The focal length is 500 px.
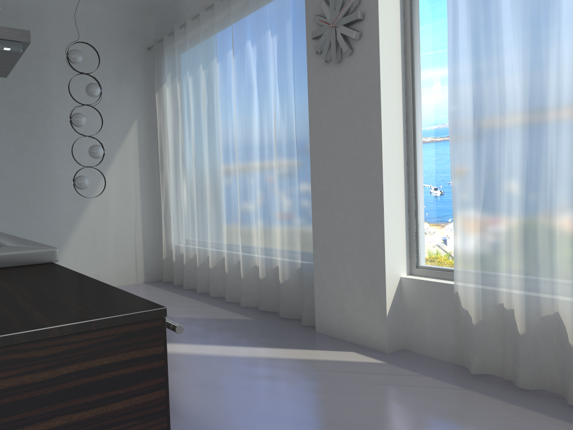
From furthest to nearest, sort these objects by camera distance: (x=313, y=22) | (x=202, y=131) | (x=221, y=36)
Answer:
1. (x=202, y=131)
2. (x=221, y=36)
3. (x=313, y=22)

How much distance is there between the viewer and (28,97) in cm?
570

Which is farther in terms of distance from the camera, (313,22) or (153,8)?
(153,8)

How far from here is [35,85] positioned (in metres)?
5.74

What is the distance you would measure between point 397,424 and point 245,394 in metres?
0.85

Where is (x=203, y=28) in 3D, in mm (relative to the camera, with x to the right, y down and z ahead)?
(-879, -1974, 5249)

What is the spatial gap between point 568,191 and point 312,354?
6.11ft

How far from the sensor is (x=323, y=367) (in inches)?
122

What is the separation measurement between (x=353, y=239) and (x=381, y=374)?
3.18 ft

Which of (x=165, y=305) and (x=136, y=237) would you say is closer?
(x=165, y=305)

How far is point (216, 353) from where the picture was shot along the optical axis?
346 centimetres

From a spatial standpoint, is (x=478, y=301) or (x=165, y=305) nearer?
(x=478, y=301)

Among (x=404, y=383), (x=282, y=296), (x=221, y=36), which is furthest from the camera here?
(x=221, y=36)

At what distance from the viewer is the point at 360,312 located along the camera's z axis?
3517mm

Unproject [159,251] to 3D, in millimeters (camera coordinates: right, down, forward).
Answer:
(-1702, 485, 6664)

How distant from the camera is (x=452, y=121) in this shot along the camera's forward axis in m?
2.95

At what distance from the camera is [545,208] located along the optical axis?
8.32 feet

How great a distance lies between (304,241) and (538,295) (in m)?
1.88

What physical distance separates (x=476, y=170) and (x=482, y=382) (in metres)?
1.19

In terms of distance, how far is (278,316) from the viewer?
447 centimetres

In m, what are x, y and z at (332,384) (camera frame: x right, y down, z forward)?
(0.26, 0.96, 2.83)

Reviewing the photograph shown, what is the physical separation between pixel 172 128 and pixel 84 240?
175 centimetres

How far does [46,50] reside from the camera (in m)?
5.81
